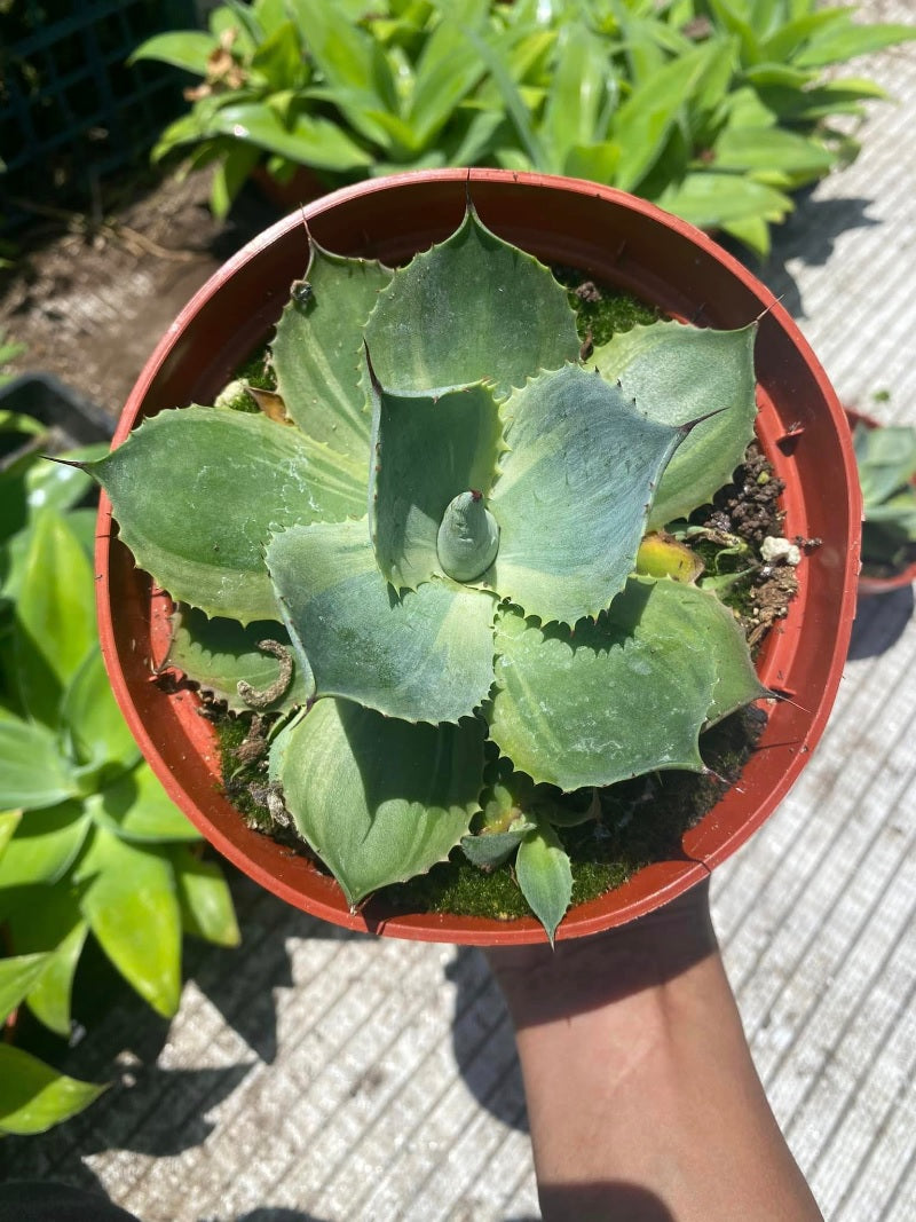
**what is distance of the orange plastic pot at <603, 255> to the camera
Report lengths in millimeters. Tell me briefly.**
From the lens, the orange plastic pot at <603, 255> is about 287 mm away.

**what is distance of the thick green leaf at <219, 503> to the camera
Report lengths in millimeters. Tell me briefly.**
From the lens, the thick green leaf at <219, 503> is about 248 mm away.

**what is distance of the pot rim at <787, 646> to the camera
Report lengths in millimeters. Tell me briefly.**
From the lens, the pot rim at <787, 646> is about 277 mm away.

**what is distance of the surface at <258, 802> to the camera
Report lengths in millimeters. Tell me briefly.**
From the lens, the surface at <258, 802> is about 270 mm away.

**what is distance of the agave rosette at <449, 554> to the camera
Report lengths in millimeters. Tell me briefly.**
From the lens, the agave rosette at <449, 554> is about 248 mm away.

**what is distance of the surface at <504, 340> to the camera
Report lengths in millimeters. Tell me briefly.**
From the lens, the surface at <504, 340> is about 254 mm away.

